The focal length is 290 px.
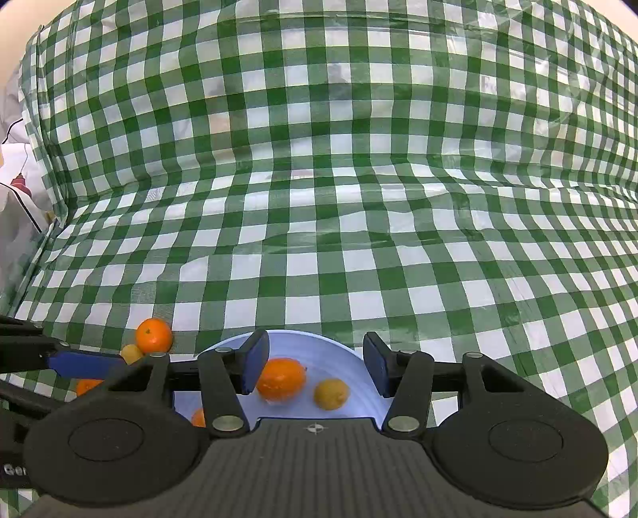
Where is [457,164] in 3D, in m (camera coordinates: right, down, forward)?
(0.233, -0.167, 0.432)

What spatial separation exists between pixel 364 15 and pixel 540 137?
0.367 m

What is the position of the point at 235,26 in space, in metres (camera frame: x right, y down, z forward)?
(-0.111, -0.331, 0.302)

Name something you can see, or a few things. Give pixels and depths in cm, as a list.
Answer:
- plate (351, 354): 22.4 cm
- yellow fruit (331, 394): 21.2 cm
- checked cloth (319, 199): 38.4 cm

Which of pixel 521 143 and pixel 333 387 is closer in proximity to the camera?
pixel 333 387

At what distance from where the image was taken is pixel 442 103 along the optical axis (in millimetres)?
378

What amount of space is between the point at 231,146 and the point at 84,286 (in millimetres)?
296

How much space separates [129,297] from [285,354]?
0.202 metres

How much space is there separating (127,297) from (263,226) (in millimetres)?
189

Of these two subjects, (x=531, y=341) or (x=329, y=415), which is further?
(x=531, y=341)

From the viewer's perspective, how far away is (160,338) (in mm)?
248

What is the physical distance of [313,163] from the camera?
441mm

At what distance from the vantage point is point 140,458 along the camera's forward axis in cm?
4.0

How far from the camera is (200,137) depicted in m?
0.405

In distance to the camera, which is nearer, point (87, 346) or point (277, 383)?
point (277, 383)

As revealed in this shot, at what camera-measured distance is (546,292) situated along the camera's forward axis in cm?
27.0

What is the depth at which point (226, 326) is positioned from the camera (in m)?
0.273

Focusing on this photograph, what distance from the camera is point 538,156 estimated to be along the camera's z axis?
40.7 centimetres
